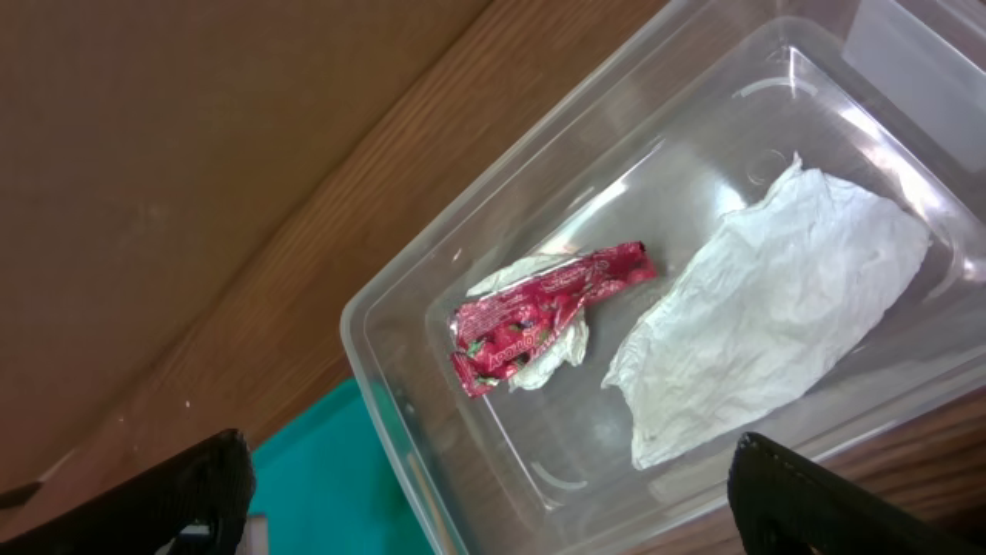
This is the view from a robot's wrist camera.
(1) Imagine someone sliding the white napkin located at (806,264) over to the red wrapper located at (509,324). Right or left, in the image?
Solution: left
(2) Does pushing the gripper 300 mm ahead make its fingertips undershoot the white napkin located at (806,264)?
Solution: no
